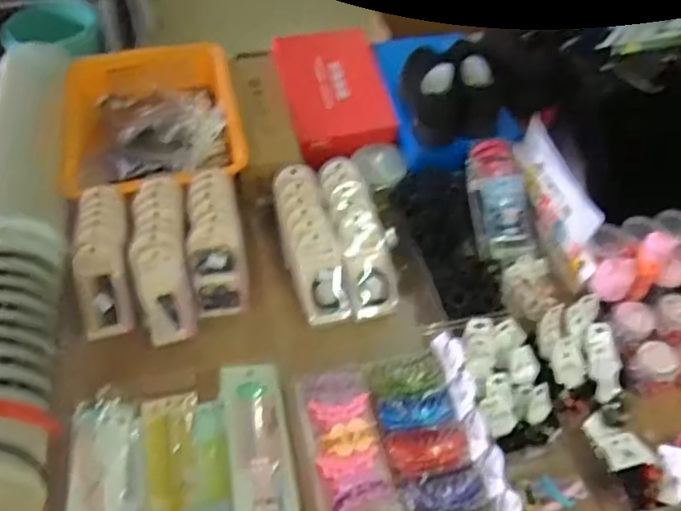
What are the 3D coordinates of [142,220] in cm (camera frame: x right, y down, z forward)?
(-31.0, -5.5, 92.2)

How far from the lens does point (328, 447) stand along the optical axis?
2.488 feet

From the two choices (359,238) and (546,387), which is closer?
(546,387)

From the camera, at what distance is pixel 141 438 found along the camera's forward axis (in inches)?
30.96

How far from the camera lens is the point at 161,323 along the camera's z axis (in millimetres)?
887

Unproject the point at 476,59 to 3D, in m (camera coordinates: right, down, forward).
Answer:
(0.242, -0.349, 1.045)

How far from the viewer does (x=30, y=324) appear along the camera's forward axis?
2.630ft

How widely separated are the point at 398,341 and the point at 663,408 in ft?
1.242

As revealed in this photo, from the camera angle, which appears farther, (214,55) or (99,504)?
(214,55)

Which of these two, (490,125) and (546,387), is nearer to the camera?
(546,387)

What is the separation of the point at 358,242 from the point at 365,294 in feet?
0.276

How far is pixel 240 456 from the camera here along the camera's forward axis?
73.4cm

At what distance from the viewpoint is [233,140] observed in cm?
104.6

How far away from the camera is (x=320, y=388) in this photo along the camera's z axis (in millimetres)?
817

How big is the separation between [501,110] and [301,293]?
1.626 feet

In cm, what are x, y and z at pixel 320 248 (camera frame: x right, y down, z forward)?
(-3.2, -1.1, 92.7)

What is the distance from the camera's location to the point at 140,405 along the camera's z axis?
32.09 inches

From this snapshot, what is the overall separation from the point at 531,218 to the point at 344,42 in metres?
0.542

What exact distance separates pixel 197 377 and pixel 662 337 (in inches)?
27.66

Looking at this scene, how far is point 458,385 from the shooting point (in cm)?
79.5

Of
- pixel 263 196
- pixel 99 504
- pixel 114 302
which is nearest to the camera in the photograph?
pixel 99 504

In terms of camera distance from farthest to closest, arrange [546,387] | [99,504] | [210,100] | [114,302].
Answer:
[210,100]
[114,302]
[546,387]
[99,504]

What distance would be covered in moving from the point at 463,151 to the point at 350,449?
1.870ft
